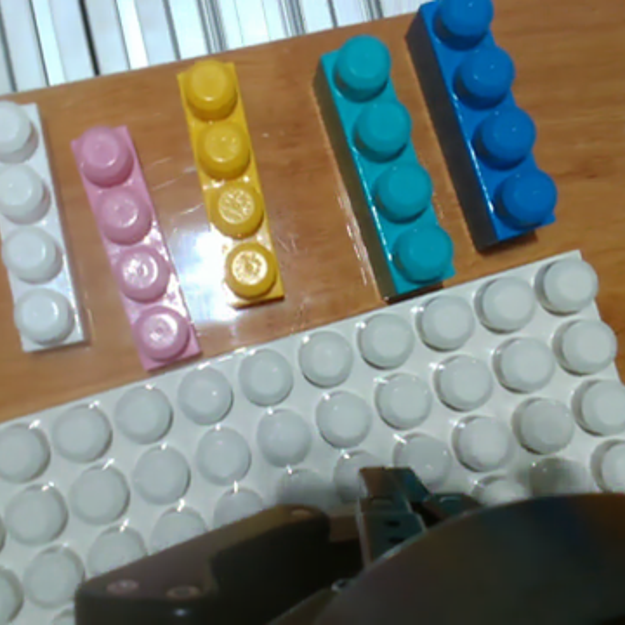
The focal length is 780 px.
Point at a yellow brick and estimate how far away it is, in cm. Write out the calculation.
Location: (207, 85)
Edge pixels: (203, 61), (257, 303)
Apparent size = √((257 - 203)² + (303 - 61)²) = 248 px
Actual size ≈ 12.5 cm
Distance from the camera = focal length × actual size / apparent size = 780 × 12.5 / 248 = 39.3 cm
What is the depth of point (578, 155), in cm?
43.6
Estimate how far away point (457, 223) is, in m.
0.432
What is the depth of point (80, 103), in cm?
43.0
